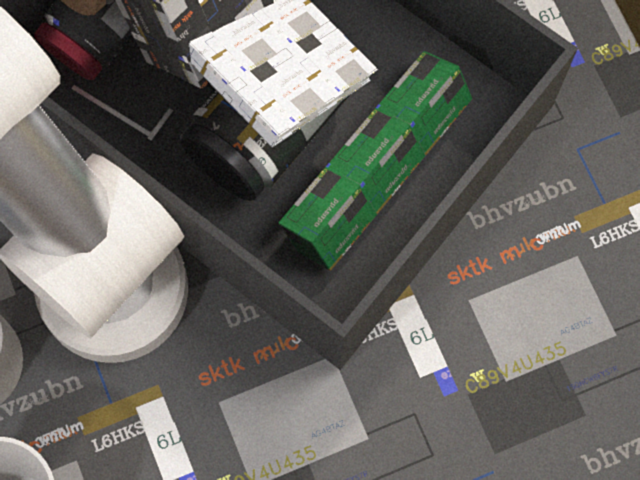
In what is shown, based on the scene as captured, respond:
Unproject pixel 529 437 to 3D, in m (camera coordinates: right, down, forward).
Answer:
(0.170, 0.160, 1.136)

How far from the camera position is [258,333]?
1159 millimetres

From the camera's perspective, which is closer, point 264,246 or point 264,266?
point 264,266

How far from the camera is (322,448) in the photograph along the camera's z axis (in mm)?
1132

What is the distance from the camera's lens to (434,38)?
1.24m

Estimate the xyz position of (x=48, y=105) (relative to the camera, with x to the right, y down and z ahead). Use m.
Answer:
(-0.211, -0.105, 1.088)

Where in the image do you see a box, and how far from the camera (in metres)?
(376, 160), 1.142 metres

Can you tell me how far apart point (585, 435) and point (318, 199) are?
0.29m

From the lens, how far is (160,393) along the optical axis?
114.4 centimetres

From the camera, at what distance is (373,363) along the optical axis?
3.781 ft

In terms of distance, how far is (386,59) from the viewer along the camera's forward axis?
4.033 feet

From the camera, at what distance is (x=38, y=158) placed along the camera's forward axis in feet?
3.05

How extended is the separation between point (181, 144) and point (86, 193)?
19.7 centimetres

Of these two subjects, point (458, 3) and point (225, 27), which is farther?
point (458, 3)

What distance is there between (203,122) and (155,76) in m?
0.12

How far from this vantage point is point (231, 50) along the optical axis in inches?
42.37

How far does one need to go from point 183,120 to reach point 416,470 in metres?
0.36

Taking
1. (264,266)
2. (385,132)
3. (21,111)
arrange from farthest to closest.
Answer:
(385,132) → (264,266) → (21,111)
